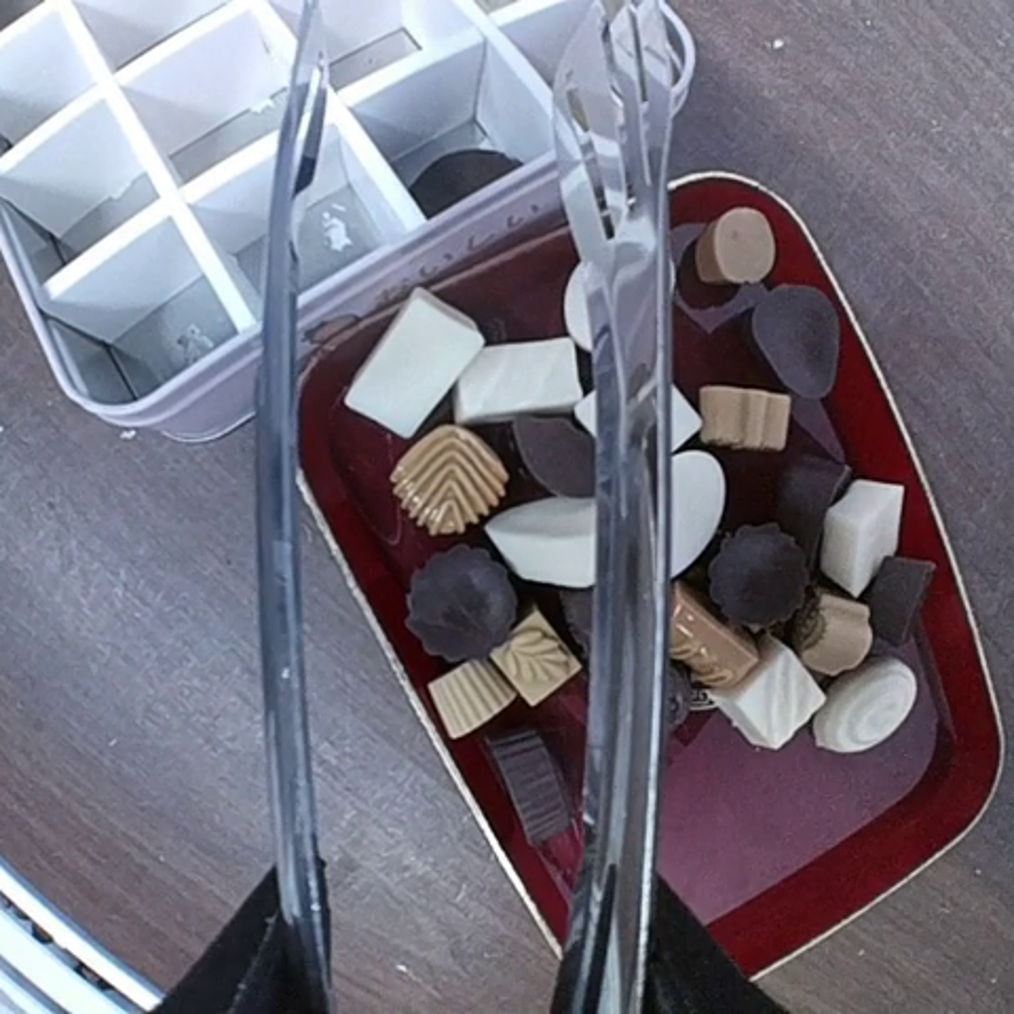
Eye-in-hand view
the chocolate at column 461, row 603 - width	2.9 centimeters
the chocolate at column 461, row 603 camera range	18.6 centimeters
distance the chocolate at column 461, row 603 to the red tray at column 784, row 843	14.5 centimeters
